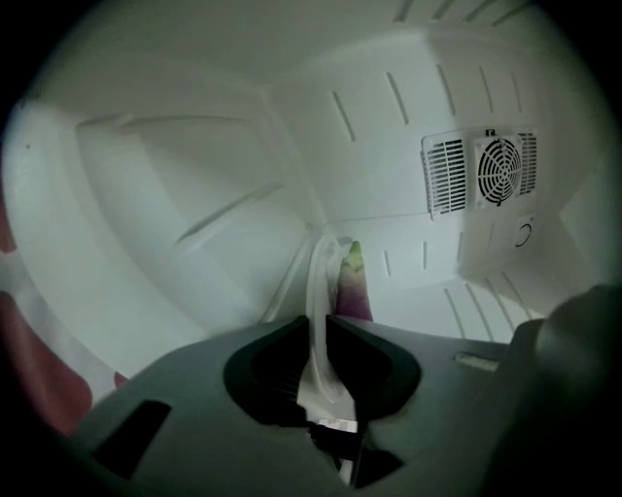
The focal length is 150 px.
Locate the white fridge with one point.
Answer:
(195, 244)

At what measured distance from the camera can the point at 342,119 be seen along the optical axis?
13.0cm

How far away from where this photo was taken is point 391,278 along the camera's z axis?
245 millimetres

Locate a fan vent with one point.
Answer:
(481, 170)

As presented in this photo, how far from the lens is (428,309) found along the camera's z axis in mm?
199

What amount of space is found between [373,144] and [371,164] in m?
0.024

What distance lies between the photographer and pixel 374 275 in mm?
250

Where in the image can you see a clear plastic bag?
(321, 282)

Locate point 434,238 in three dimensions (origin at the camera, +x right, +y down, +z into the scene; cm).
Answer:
(18.3, -1.4, 18.4)

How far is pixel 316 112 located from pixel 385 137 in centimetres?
8.2

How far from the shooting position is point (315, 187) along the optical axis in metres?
0.186

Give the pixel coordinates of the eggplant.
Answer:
(352, 288)

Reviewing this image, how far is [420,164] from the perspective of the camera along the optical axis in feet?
0.449

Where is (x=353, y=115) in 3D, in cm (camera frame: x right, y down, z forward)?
(4.3, -14.4, 12.5)

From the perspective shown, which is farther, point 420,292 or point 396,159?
point 420,292

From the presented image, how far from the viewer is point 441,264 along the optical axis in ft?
0.665

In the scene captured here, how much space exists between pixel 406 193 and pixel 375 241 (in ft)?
0.269

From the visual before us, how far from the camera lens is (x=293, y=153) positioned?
0.165 metres
